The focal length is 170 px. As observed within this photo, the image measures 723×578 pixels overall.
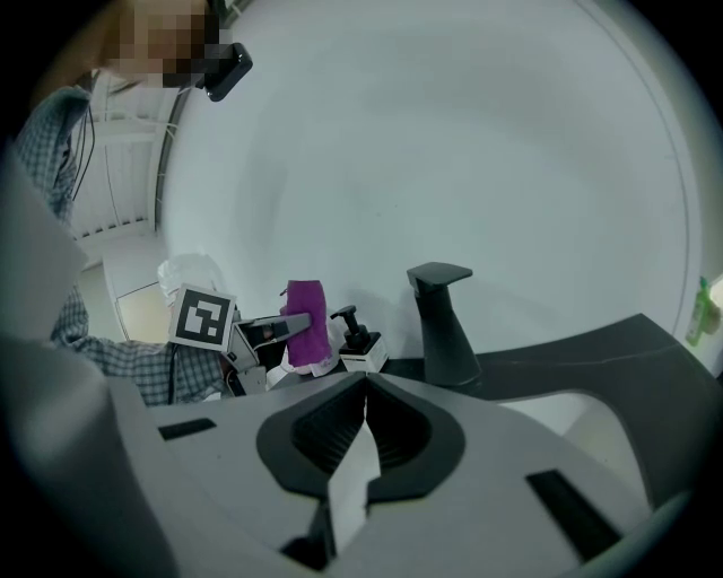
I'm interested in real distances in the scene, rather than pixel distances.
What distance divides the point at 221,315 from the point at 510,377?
393mm

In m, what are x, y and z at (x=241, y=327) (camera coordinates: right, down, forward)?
(-0.146, 0.047, 0.174)

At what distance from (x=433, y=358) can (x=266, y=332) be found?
202mm

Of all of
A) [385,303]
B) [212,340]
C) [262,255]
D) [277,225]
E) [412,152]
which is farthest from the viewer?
[262,255]

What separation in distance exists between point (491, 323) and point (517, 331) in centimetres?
5.1

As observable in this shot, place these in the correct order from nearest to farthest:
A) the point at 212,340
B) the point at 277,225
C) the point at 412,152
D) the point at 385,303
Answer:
the point at 212,340 → the point at 412,152 → the point at 385,303 → the point at 277,225

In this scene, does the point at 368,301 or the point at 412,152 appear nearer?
the point at 412,152

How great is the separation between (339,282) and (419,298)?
0.610ft

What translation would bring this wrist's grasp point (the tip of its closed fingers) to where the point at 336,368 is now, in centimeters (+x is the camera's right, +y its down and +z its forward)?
(-6.2, 14.4, 28.8)

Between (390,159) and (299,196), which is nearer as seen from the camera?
(390,159)

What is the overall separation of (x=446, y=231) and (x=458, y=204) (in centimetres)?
4.3

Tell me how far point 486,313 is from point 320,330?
279mm

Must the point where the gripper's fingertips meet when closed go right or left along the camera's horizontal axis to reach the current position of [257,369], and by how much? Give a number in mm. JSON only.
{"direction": "left", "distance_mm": 136}

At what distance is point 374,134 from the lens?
224mm

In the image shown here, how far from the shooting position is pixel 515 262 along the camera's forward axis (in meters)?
0.20

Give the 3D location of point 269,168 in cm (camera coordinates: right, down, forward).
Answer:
(-23.2, -29.5, 33.7)

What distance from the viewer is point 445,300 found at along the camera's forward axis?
0.20m

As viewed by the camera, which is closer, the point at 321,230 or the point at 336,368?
the point at 321,230

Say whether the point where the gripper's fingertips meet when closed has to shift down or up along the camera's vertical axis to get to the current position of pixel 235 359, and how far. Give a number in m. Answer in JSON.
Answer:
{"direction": "down", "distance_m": 0.028}

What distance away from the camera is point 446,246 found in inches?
9.46

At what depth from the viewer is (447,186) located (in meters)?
0.21

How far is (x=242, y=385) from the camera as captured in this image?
17.3 centimetres

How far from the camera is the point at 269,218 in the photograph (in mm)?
384

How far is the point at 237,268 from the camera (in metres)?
0.53

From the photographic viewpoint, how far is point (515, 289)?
0.695 feet

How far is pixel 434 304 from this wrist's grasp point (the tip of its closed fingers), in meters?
0.14

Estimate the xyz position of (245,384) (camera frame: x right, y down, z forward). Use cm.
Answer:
(-15.2, 12.3, 17.6)
